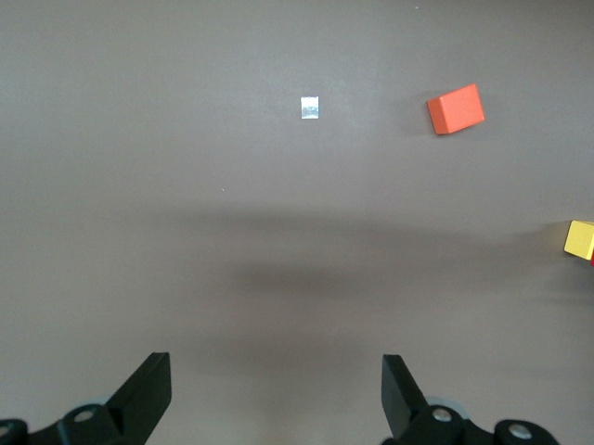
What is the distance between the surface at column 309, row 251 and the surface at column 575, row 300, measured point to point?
17.1in
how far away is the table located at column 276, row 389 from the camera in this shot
23.9in
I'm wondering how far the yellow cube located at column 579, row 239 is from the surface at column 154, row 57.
26.1in
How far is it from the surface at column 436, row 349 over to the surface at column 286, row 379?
10.0in
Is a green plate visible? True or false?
false
